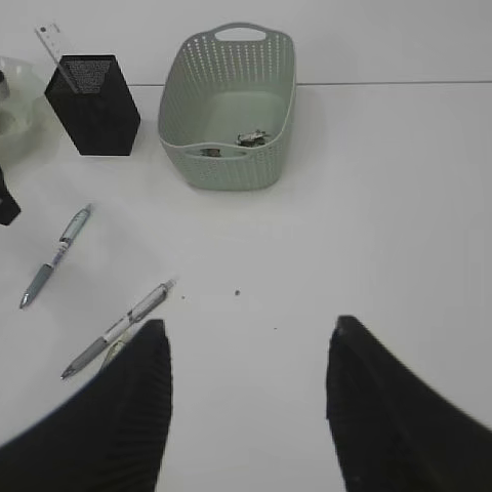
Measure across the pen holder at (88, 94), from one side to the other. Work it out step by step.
True span: about 9.6 cm
Edge pixels: (61, 120), (129, 91)
Span in the image = sqrt((129 - 61)^2 + (120 - 91)^2) = 74 px
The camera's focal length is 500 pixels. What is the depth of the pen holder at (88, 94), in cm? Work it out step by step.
Distance from the camera = focal length * true span / span in the image = 500 * 9.6 / 74 = 64.9 cm
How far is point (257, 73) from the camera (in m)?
0.700
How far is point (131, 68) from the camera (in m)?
0.788
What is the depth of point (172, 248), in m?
0.592
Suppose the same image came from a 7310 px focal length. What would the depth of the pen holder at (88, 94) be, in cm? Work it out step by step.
Distance from the camera = focal length * true span / span in the image = 7310 * 9.6 / 74 = 948.3 cm
